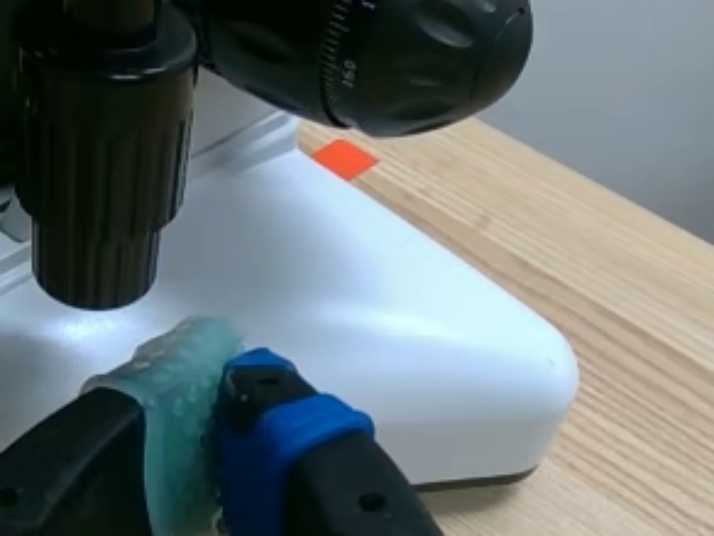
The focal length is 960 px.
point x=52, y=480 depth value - 3in
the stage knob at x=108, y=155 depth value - 6in
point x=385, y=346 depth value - 9in
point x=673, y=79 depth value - 48in
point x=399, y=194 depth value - 15in
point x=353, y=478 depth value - 4in
